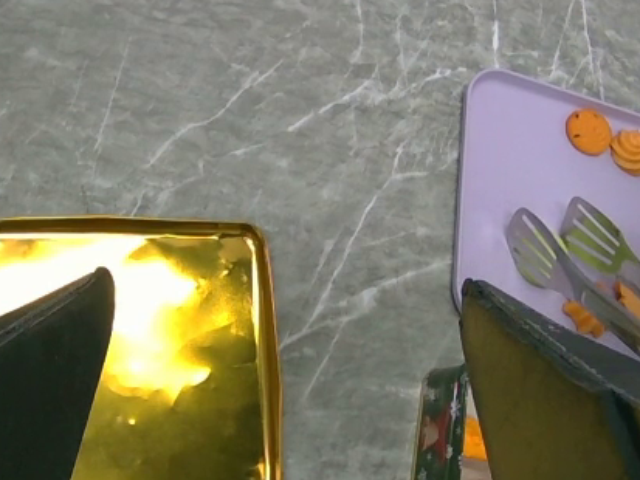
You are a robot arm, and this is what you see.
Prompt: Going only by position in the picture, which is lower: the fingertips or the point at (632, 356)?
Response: the point at (632, 356)

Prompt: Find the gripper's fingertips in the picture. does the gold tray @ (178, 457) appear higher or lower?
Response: lower

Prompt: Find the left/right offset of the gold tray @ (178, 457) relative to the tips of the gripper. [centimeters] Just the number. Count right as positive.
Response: -6.9

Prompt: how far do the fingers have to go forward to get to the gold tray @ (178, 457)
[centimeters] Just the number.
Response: 3.2

